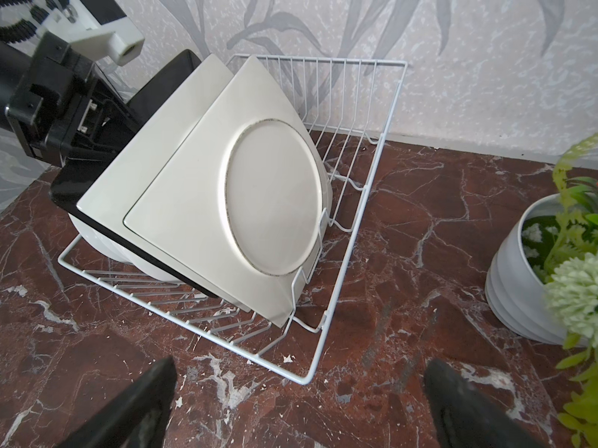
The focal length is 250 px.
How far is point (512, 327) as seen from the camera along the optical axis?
28.6cm

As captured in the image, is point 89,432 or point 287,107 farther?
point 287,107

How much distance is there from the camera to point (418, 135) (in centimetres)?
49.6

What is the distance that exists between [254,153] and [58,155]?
16.0 centimetres

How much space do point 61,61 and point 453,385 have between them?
11.32 inches

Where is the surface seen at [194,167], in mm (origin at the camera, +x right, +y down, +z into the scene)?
(-86, -43, 205)

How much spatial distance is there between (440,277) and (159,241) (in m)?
0.339

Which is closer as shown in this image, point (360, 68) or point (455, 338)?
point (455, 338)

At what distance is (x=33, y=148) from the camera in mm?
200

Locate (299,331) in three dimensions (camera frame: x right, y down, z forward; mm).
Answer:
(0, 134, 335)

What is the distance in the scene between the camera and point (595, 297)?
168mm

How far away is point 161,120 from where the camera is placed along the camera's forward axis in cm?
23.3

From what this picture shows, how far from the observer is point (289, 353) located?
12.67 inches

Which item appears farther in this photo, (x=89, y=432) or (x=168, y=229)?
(x=168, y=229)

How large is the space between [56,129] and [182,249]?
0.126 meters

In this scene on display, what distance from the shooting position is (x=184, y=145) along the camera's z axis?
202mm

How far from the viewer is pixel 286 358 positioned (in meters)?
0.320

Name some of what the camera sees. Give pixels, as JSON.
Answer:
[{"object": "white wire dish rack", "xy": [358, 217]}, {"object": "black square plate", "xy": [164, 74]}]
